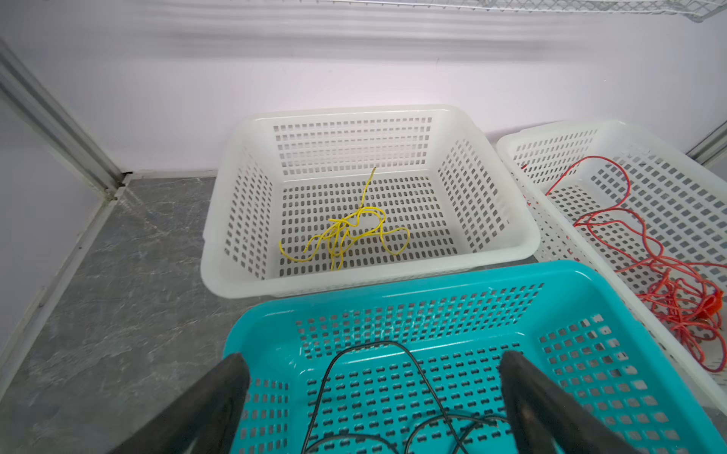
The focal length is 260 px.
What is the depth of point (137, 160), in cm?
44.9
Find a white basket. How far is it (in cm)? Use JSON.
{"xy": [299, 159], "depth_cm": 42.0}
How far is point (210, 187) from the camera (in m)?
0.434
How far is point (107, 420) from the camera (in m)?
0.256
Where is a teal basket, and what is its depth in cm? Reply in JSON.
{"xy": [546, 311], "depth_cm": 28.4}
